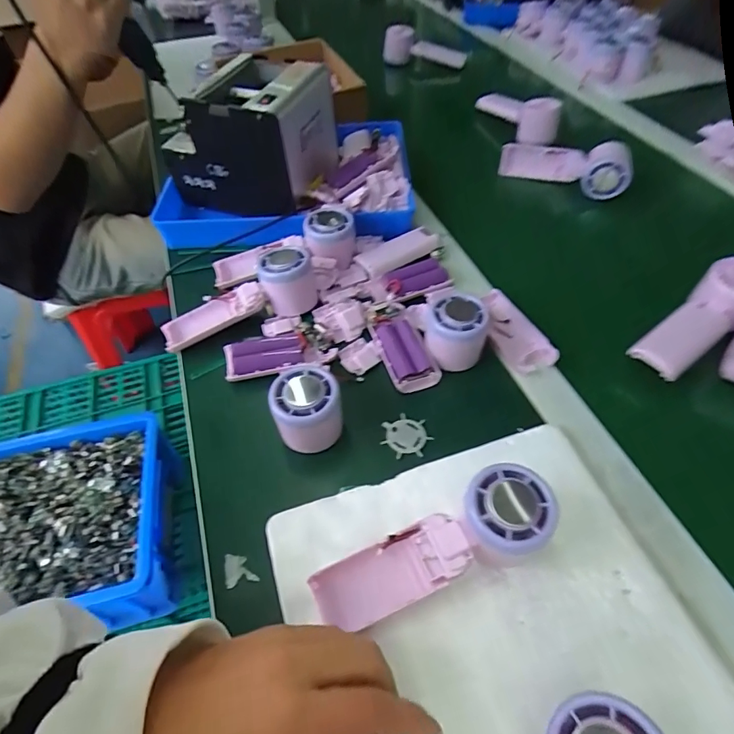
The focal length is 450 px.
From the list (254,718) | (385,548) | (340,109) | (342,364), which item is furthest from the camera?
(340,109)

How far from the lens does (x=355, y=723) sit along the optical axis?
218 mm

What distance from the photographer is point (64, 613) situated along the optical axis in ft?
0.892

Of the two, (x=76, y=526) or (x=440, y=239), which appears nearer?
(x=440, y=239)

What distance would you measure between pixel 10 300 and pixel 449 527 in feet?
5.375

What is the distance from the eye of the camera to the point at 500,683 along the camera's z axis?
0.273 m

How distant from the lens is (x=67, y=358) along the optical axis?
4.873ft

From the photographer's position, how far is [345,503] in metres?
0.345

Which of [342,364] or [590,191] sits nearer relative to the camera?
[342,364]

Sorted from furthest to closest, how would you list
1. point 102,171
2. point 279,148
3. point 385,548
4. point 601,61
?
point 102,171 → point 601,61 → point 279,148 → point 385,548

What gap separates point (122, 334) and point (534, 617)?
4.556ft

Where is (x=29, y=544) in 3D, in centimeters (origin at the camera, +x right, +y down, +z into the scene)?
(-43.5, 22.9, 57.7)

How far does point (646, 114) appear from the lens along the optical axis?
31.60 inches

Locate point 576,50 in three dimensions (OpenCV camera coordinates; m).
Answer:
(0.382, -0.576, 0.817)

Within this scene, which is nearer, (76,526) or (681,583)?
(681,583)

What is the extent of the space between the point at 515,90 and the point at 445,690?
117.7cm

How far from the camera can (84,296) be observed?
80.0 centimetres

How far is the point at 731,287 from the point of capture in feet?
1.390

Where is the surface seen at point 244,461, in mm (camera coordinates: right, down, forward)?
(-114, 87, 415)

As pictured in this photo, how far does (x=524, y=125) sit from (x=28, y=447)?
2.880 ft

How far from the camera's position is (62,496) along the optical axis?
60.9 centimetres

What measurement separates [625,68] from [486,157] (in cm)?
26.3

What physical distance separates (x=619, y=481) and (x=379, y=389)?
210mm
